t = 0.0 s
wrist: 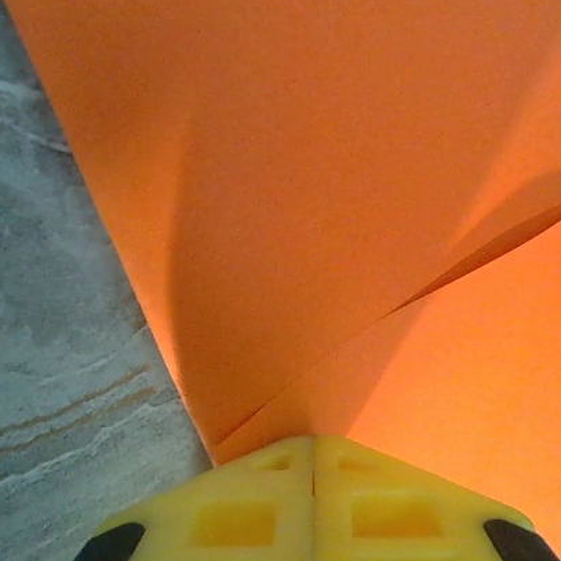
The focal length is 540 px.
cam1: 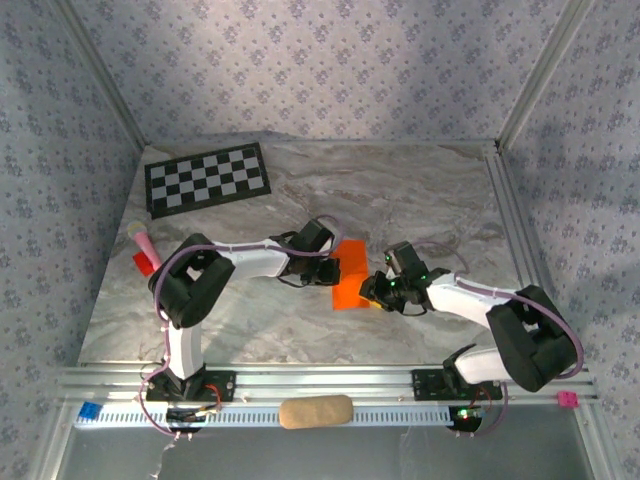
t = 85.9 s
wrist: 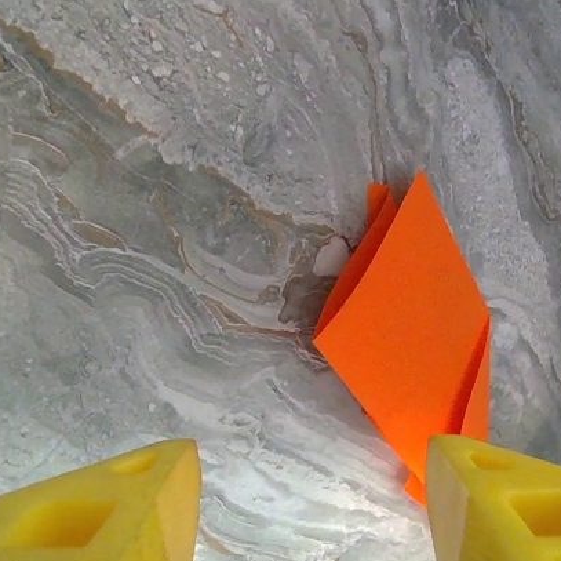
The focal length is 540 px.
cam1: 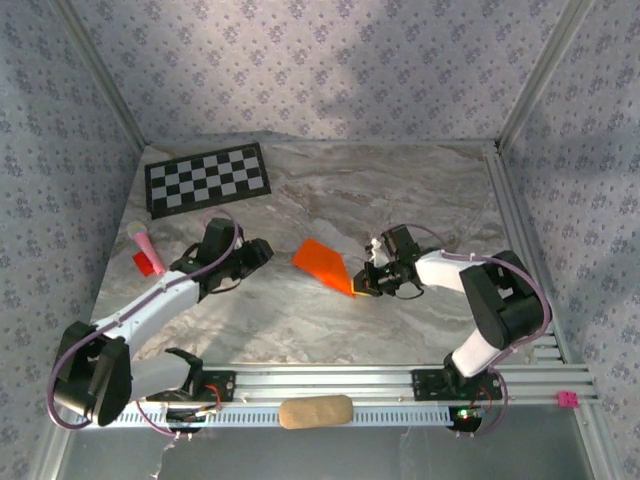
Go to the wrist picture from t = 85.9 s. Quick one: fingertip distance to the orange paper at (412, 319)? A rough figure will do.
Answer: 0.15m
